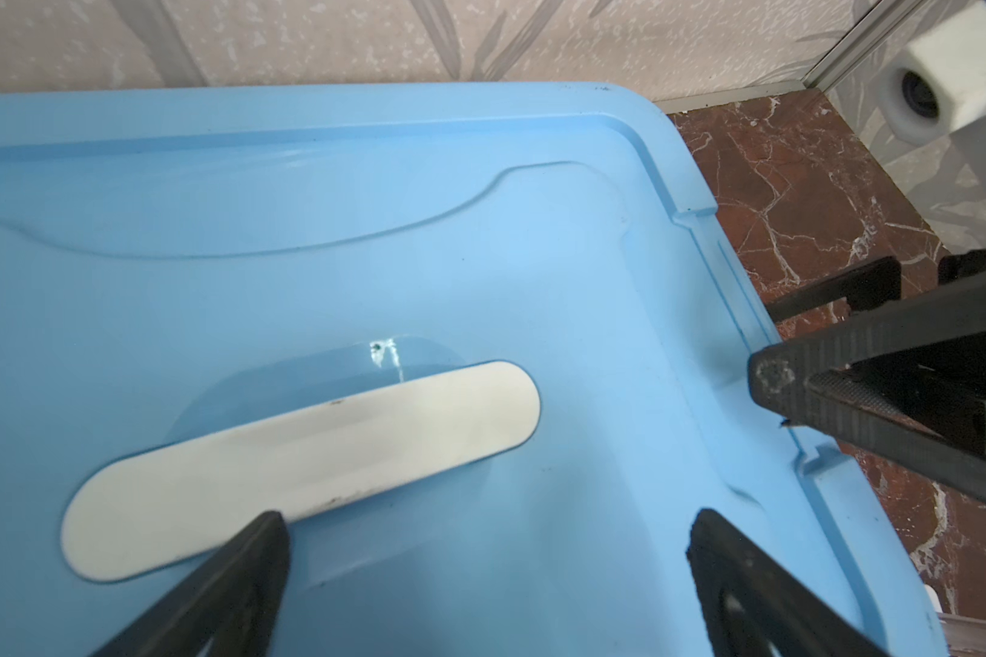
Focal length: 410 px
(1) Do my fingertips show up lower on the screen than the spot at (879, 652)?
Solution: No.
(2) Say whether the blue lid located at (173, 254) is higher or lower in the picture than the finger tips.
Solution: Higher.
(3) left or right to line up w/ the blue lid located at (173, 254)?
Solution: Left.
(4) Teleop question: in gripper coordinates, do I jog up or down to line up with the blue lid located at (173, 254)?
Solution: Up.
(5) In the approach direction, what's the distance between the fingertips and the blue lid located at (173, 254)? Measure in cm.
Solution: Around 5.8 cm.
